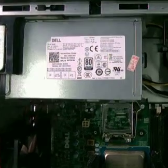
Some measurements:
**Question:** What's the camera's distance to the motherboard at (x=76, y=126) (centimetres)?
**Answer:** 33.9 cm from the camera.

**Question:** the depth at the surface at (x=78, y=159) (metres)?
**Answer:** It's 0.339 m away.

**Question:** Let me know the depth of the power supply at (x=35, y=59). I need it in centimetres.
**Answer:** It's about 21.0 cm away.

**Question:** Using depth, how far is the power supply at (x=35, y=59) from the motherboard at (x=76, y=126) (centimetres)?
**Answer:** The distance is about 16.4 cm.

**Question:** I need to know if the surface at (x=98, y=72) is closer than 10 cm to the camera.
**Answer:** Nope

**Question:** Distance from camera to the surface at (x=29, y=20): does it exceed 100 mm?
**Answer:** Yep

